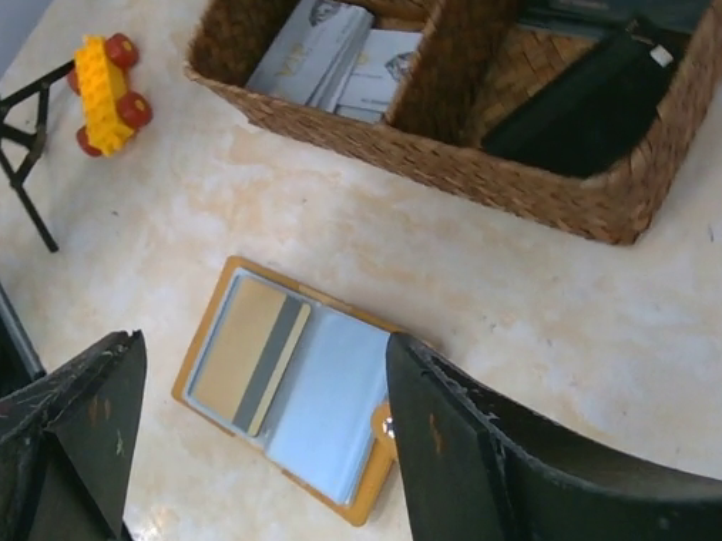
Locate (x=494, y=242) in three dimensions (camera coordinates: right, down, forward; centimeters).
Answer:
(6.9, -1.5, 33.9)

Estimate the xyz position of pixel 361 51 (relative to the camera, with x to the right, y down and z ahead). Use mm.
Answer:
(-1, -139, 392)

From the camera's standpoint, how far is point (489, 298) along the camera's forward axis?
0.34m

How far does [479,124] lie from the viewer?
35.5 cm

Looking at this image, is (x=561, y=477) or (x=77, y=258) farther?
(x=77, y=258)

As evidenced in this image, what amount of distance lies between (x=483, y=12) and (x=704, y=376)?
0.661 ft

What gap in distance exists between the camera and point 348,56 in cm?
38.9

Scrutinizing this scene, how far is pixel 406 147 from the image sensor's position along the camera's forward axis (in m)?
0.29

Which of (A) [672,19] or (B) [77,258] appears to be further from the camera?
(B) [77,258]

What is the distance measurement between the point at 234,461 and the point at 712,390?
0.838ft

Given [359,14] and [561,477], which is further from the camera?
[359,14]

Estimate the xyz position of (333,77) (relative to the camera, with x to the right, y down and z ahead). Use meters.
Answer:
(-0.018, -0.122, 0.388)

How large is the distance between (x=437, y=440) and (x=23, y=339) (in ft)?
1.58

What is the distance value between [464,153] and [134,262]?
284 mm

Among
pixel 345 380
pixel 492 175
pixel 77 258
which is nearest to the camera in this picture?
pixel 492 175

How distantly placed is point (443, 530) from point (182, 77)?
1.446 feet

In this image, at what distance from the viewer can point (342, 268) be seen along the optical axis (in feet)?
1.23

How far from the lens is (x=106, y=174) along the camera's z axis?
0.48m

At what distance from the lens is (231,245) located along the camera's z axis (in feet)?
1.36

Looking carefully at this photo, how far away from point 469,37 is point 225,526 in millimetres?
312

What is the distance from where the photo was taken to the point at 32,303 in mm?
491

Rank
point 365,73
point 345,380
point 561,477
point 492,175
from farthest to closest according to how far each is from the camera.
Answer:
point 365,73 → point 345,380 → point 492,175 → point 561,477

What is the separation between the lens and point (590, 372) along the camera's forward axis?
12.11 inches
